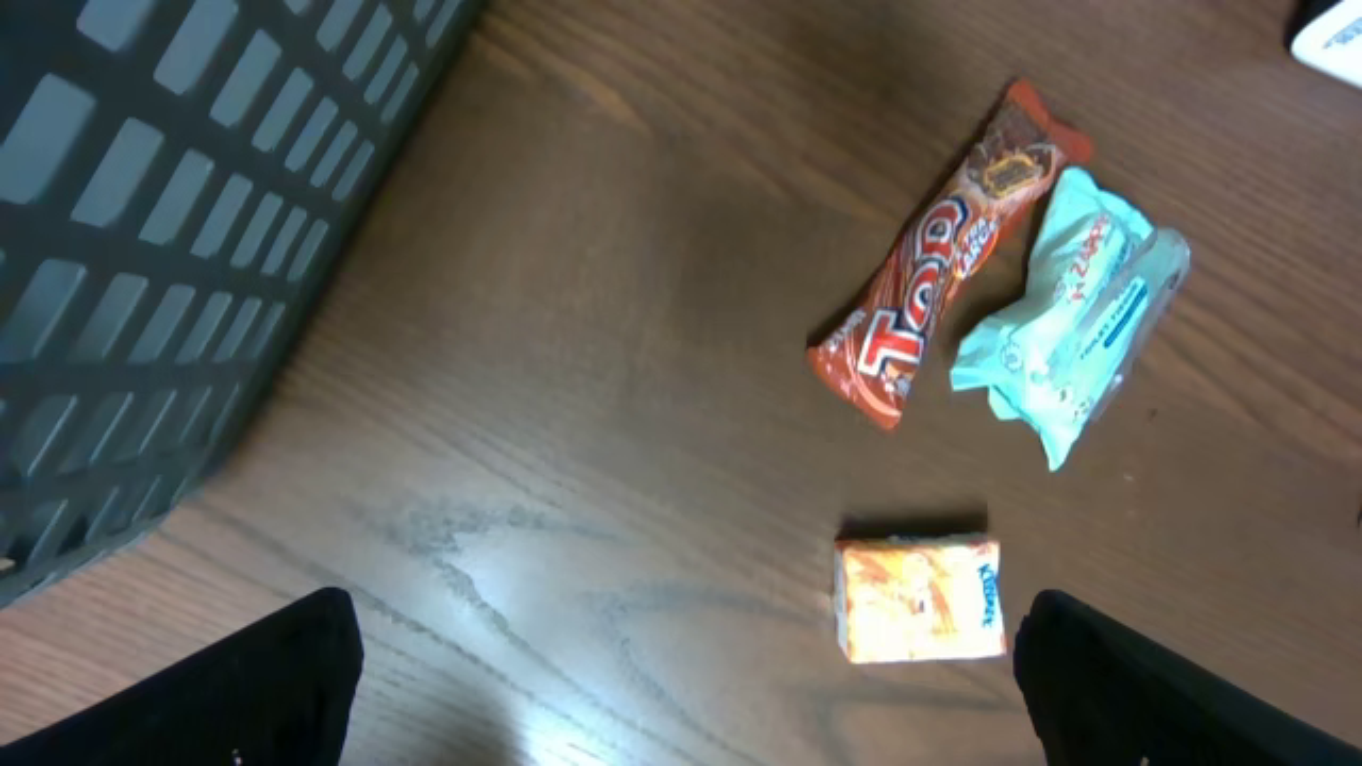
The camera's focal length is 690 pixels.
**Tapping the small orange box at (920, 609) on its left edge sends it which way, toward the centre or away from the centre of the image?**
away from the centre

**Is the small orange box at (920, 609) less or more of a hazard to an arm working on the left side of the view than to one on the right?**
less

